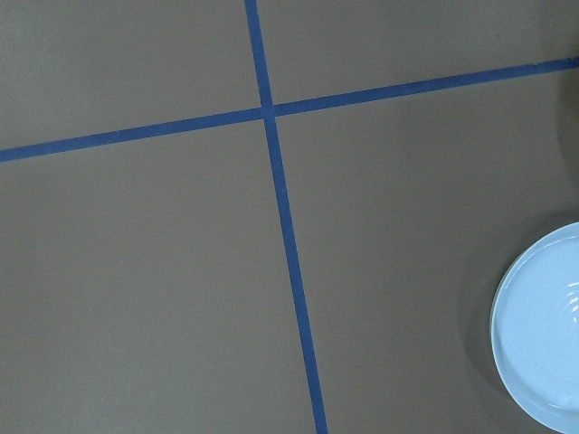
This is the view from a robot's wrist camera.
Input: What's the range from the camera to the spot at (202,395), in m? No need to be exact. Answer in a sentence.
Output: Measured from the camera, the spot at (202,395) is 0.36 metres away.
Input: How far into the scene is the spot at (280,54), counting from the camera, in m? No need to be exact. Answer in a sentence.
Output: In camera coordinates, the spot at (280,54) has a depth of 0.36 metres.
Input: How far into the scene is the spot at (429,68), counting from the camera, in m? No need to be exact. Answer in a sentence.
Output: From the viewpoint of this photo, the spot at (429,68) is 0.36 metres away.
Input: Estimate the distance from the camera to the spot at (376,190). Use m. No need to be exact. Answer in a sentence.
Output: Looking through the camera, the spot at (376,190) is about 0.36 metres away.
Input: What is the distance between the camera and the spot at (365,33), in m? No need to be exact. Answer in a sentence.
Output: The camera sees the spot at (365,33) at a depth of 0.36 metres.
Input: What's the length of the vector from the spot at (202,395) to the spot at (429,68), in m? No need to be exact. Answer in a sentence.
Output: The Euclidean distance from the spot at (202,395) to the spot at (429,68) measures 0.34 metres.
